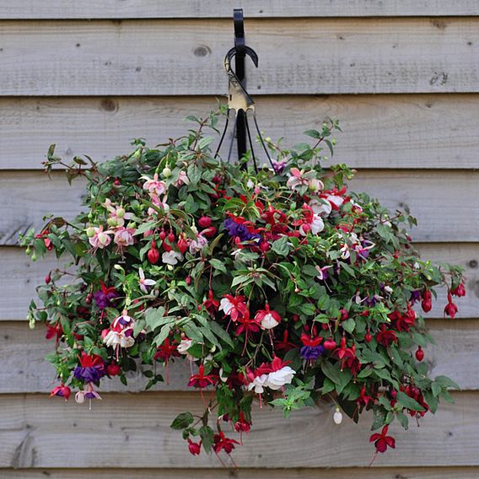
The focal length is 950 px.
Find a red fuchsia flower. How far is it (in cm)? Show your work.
Pixel: (201, 379)
Edge pixels: (188, 381), (216, 377)
Span in the image = √((216 - 188)² + (381 - 377)²) = 28 px
Actual span ≈ 4.5 cm
Depth = focal length × actual span / span in the image = 950 × 4.5 / 28 = 152.7 cm
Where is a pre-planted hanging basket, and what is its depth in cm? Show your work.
Pixel: (241, 285)
Edge pixels: (25, 238), (454, 315)
Span in the image = √((454 - 25)² + (315 - 238)²) = 436 px
Actual span ≈ 72.3 cm
Depth = focal length × actual span / span in the image = 950 × 72.3 / 436 = 157.5 cm
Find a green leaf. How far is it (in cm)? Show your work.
Pixel: (408, 402)
Edge pixels: (397, 395), (423, 410)
Span in the image = √((423 - 397)² + (410 - 395)²) = 30 px
Actual span ≈ 5.0 cm
Depth = focal length × actual span / span in the image = 950 × 5.0 / 30 = 158.3 cm
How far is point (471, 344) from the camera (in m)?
1.916
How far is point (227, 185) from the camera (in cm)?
164.4
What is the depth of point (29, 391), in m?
1.917
